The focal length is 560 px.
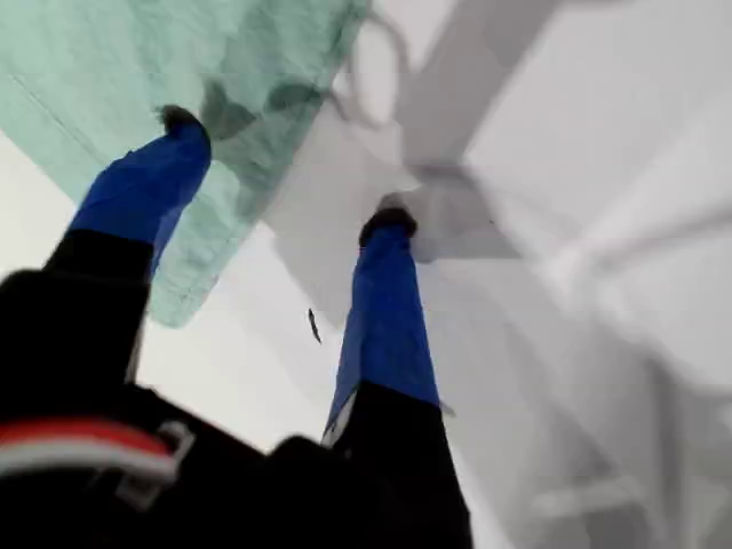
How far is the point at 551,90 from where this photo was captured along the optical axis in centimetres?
13.0

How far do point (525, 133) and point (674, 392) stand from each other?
0.076 meters

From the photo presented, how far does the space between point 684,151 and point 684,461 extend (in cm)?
8.4

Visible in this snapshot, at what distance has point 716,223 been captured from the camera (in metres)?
0.124

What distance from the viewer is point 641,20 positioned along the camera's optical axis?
116mm

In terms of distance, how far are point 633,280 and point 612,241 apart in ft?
0.036

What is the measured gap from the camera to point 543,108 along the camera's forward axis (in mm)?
133

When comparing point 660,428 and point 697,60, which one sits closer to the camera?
point 697,60

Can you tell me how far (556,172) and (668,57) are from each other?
0.033 metres

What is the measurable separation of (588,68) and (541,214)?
3.6cm

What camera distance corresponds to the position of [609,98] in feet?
0.410

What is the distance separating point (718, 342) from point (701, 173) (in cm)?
4.1

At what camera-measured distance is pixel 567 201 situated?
0.456ft

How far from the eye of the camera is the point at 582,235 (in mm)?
140

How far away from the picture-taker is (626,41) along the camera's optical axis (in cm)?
11.9

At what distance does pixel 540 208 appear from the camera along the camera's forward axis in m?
0.143

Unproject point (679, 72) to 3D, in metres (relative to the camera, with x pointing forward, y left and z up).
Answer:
(0.116, -0.065, 0.042)

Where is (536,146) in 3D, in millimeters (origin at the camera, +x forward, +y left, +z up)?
(137, -42, 31)

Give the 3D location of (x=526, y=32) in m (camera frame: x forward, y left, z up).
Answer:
(0.129, -0.037, 0.055)
